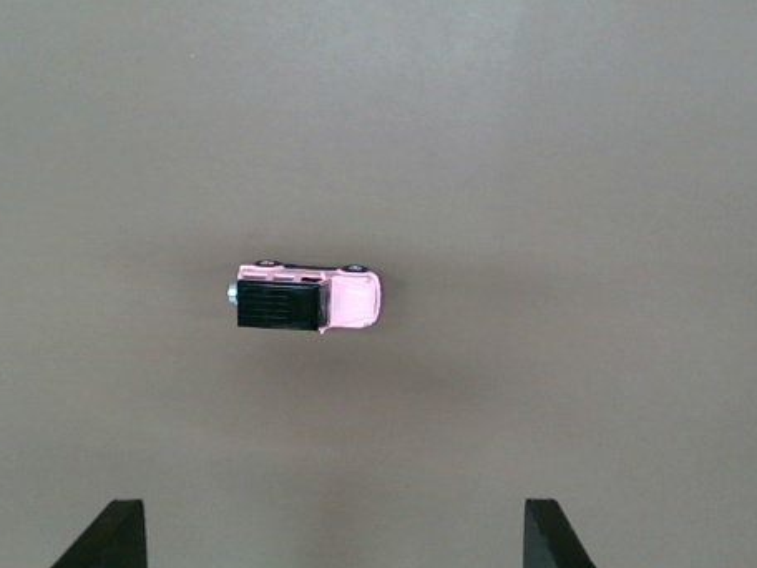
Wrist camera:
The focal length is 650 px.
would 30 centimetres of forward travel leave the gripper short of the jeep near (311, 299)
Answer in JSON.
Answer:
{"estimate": true}
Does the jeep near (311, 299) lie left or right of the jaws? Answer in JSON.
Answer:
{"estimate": "left"}
